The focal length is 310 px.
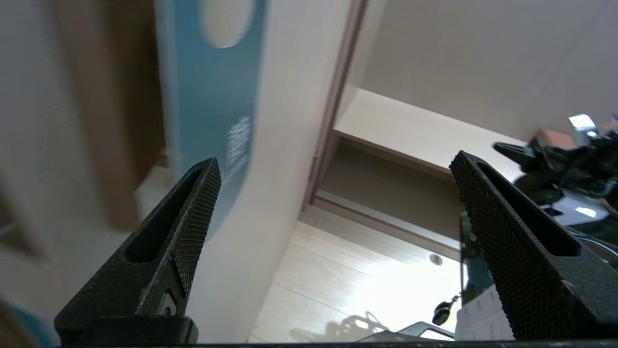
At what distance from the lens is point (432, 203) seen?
1.43m

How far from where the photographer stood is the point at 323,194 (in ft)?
4.53

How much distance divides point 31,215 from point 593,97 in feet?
5.11

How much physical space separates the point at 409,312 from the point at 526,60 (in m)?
1.00

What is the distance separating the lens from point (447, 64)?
1.25 m

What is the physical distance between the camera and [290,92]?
0.53 m

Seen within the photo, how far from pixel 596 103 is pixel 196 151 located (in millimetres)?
1507

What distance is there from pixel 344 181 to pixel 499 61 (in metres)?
0.77

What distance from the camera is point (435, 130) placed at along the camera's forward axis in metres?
1.28

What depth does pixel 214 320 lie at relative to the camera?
0.48 m

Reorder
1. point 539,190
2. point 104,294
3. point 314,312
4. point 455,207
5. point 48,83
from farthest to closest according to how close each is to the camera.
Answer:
point 455,207 → point 314,312 → point 539,190 → point 48,83 → point 104,294

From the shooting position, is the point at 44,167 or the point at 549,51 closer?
the point at 44,167

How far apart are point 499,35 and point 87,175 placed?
4.437 ft

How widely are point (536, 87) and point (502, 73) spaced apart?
13.2cm

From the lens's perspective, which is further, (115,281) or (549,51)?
(549,51)

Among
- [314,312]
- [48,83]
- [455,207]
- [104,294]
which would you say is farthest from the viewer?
[455,207]

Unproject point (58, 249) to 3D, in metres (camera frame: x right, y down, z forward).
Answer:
(-0.139, 0.039, 0.170)

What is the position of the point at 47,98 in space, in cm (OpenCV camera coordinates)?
(-11.2, -3.3, 13.2)

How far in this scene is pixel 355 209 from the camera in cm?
133.6

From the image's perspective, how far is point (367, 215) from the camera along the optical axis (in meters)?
1.32

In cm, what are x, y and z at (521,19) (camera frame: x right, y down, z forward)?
(72.5, -54.7, 108.4)

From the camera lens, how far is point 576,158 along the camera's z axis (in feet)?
1.72

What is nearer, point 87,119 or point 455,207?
point 87,119
